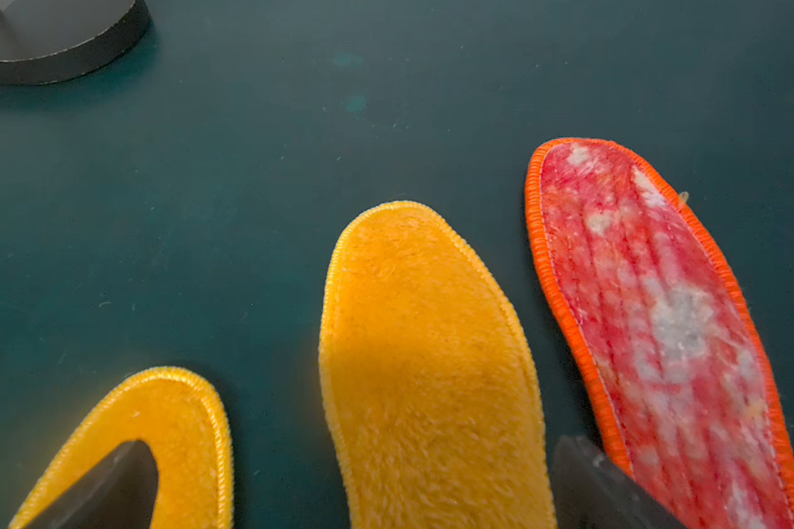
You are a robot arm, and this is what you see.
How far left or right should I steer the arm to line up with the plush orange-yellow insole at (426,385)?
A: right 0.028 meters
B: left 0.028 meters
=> A
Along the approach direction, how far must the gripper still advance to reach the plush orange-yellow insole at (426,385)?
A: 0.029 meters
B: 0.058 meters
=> B
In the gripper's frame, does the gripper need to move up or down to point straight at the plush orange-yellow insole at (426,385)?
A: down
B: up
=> A
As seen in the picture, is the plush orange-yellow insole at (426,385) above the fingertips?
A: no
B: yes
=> B
